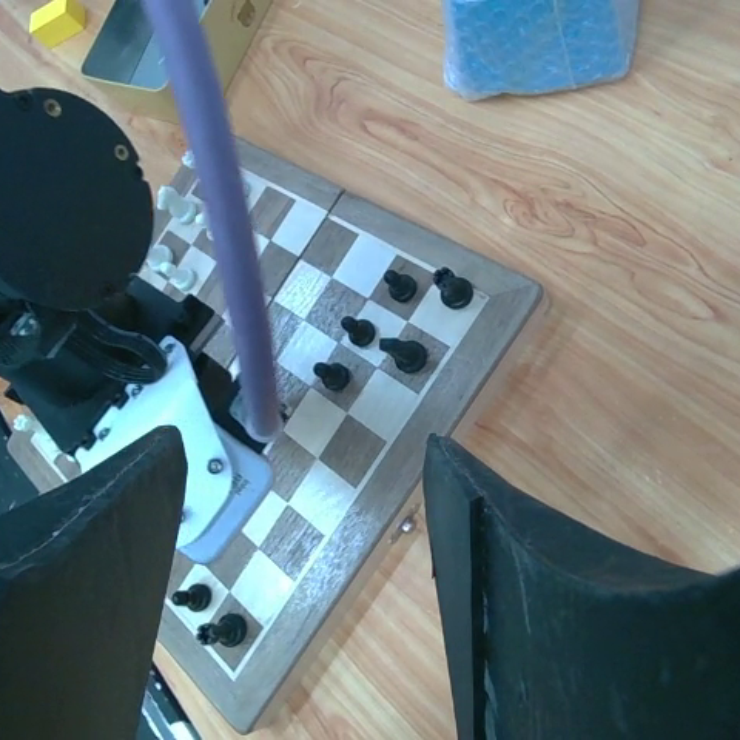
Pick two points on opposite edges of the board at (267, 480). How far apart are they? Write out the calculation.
Actual span: about 28.8 cm
Edge pixels: (180, 662), (395, 216)
Span in the image = sqrt((395 - 180)^2 + (662 - 216)^2) = 495 px
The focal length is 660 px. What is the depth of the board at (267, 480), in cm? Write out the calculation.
Depth = focal length * actual span / span in the image = 660 * 28.8 / 495 = 38.4 cm
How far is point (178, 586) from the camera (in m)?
0.395
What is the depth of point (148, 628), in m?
0.116
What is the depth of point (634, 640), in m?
0.050
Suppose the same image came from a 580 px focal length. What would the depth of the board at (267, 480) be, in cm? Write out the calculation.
Depth = focal length * actual span / span in the image = 580 * 28.8 / 495 = 33.7 cm
